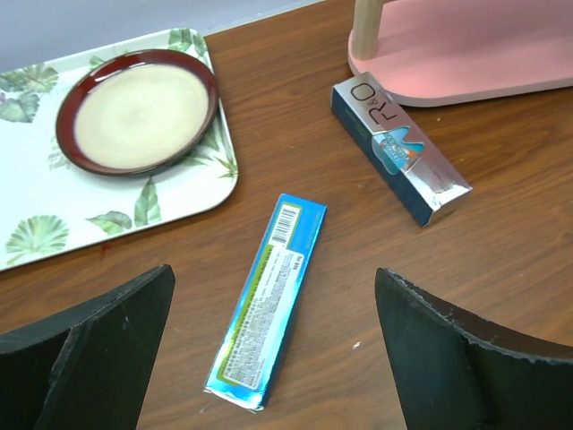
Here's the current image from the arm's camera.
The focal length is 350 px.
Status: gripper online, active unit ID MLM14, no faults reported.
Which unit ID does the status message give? MLM14
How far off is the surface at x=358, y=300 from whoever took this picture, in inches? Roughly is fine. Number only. 13
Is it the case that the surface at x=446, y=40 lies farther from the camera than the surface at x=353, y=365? Yes
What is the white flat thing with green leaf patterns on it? A serving tray
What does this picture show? A gripper's view of a wooden tabletop with two narrow cartons, a leaf-patterned tray holding a brown-rimmed dish, and part of a pink object with a wooden post.
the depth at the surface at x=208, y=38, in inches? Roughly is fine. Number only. 20
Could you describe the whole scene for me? Two long, narrow cartons lie on a dark brown wooden surface, one of them blue with a printed label and the other silver and dark. To the left, a round dish with a brown rim sits on a white tray decorated with green leaves, and part of a pink object with a wooden post shows at the top right. Two dark gripper fingers reach in from the bottom corners.
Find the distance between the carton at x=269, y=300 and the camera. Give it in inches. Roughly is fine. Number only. 12
